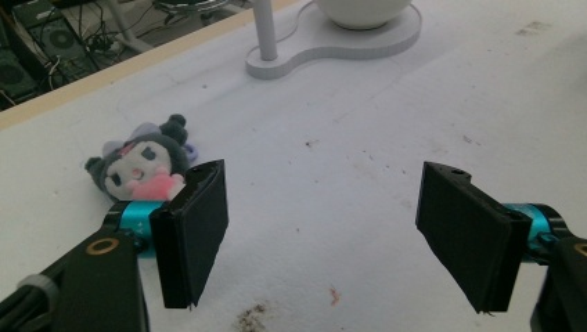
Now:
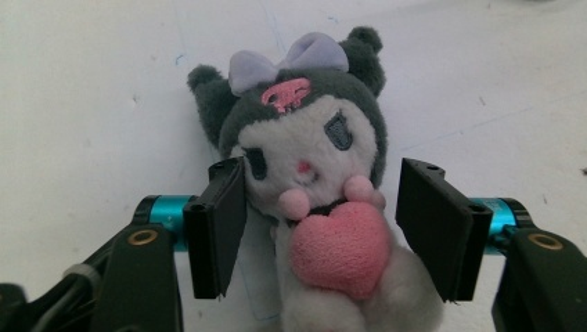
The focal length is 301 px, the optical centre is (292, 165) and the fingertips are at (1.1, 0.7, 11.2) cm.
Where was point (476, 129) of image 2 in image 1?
[253, 143]
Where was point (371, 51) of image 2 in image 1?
[177, 124]
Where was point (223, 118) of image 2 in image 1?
[101, 172]
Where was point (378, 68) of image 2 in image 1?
[180, 129]
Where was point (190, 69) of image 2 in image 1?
[85, 162]
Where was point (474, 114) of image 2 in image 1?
[250, 136]
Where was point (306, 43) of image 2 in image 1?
[139, 128]
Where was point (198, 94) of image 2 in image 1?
[91, 170]
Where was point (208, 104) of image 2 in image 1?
[95, 171]
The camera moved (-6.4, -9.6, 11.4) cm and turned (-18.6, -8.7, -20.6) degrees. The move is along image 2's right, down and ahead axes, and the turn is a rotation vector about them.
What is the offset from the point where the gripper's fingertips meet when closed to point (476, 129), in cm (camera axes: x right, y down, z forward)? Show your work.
Match in image 1: (253, 143)
Lens distortion: small
With the camera's turn undone = (253, 143) rotated by (18.6, 8.7, 20.6) degrees = (327, 36)
Disparity in x = 327 - 476 = -149 px
Pixels from centre = 327 - 292 = 35 px
Depth = (focal length * move right - pixels from centre * move ahead) / disparity = (301 * (-6.4) - 35 * 11.4) / (-149) = (-1926.4 - 399) / (-149) = -2325.4 / (-149) = 15.6 cm
Right of the camera ≈ 9.7 cm
Down from the camera ≈ -1.9 cm
From the fingertips = (right, down, depth) - fingertips = (9.7, -1.9, 15.6) - (1.1, 0.7, 11.2) = (8.6, -2.6, 4.4) cm
Would the fingertips close on that exact spot? no
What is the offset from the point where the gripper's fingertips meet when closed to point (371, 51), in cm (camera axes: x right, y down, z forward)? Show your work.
Match in image 1: (177, 124)
Lens distortion: small
With the camera's turn undone = (177, 124) rotated by (18.6, 8.7, 20.6) degrees = (257, -13)
Disparity in x = 257 - 371 = -114 px
Pixels from centre = 257 - 292 = -35 px
Depth = (focal length * move right - pixels from centre * move ahead) / disparity = (301 * (-6.4) - (-35) * 11.4) / (-114) = (-1926.4 - (-399)) / (-114) = -1527.4 / (-114) = 13.4 cm
Right of the camera = (x - centre x) * depth / focal length = (371 - 292) * 13.4 / 301 = 3.5 cm
Down from the camera = (y - centre y) * depth / focal length = (51 - 165) * 13.4 / 301 = -5.1 cm
From the fingertips = (right, down, depth) - fingertips = (3.5, -5.1, 13.4) - (1.1, 0.7, 11.2) = (2.4, -5.8, 2.2) cm
Would the fingertips close on that exact spot? no
